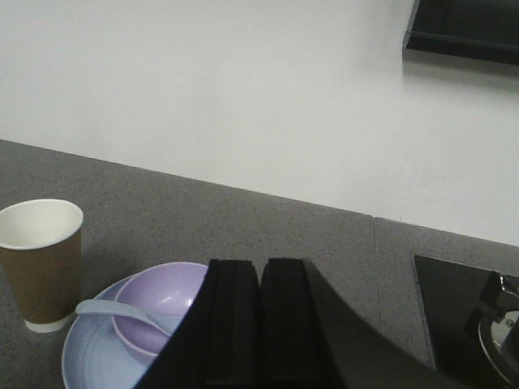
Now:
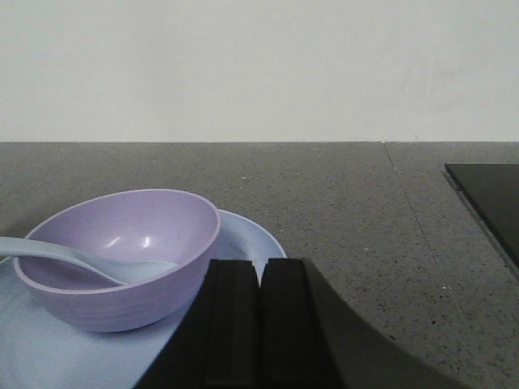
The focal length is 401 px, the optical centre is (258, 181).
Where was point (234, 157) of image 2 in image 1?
[252, 210]
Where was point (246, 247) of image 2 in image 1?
hidden
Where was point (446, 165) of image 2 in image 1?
[414, 256]
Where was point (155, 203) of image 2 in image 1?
[196, 273]
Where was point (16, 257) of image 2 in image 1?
[113, 315]
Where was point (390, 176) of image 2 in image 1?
[370, 257]
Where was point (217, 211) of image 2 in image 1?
hidden
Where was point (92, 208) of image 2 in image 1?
[155, 272]
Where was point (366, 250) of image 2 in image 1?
hidden
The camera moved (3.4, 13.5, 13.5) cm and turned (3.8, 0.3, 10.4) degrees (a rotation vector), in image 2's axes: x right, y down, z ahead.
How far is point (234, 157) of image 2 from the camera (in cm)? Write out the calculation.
Match in image 1: (252, 210)
Lens distortion: small
Without the rotation = (252, 210) rotated by (-3.8, -0.3, -10.4) degrees = (258, 238)
Shift in y = 238 − 157 = 81 px
Pixels from centre = 238 − 181 = 57 px
Depth = (focal length × move down − pixels from centre × move ahead) ÷ shift = (401 × 13.5 − 57 × 13.5) ÷ 81 = (5413.5 − 769.5) ÷ 81 = 4644 ÷ 81 = 57.3 cm
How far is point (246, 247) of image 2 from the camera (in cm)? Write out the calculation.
Match in image 1: hidden, so can't triangulate
Depth by eye ≈ 33.2 cm
